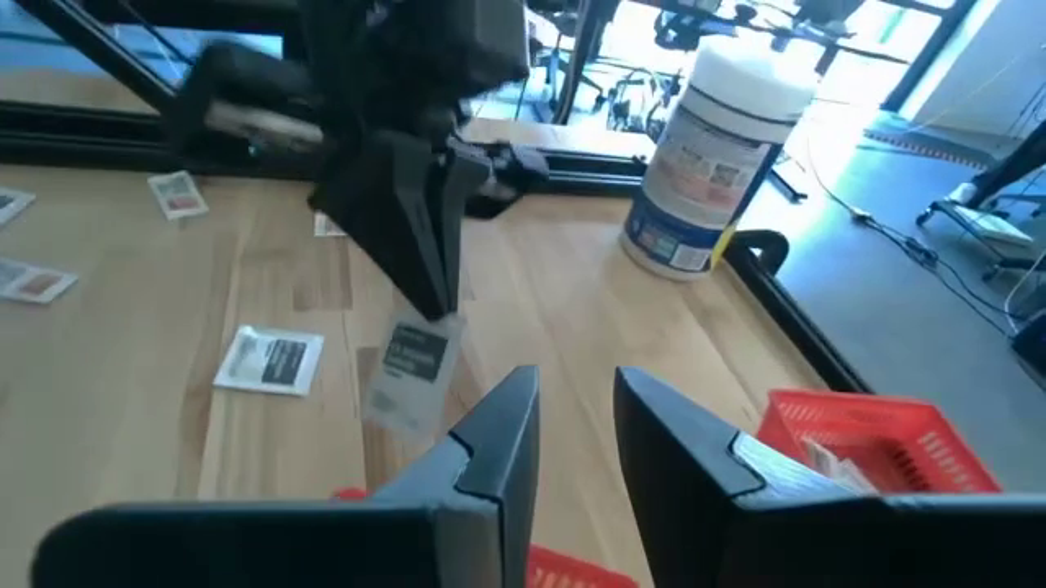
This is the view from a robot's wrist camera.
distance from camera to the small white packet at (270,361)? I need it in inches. 14.1 in
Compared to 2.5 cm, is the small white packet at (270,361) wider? Yes
